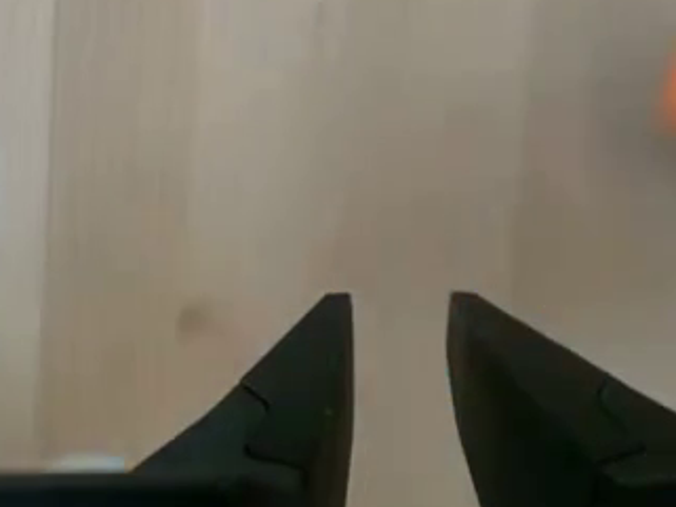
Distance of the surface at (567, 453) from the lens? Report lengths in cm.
6.6 cm
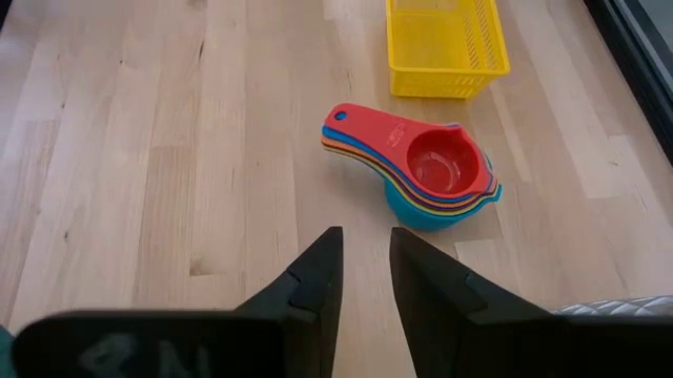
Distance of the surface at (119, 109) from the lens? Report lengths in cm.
34.6 cm
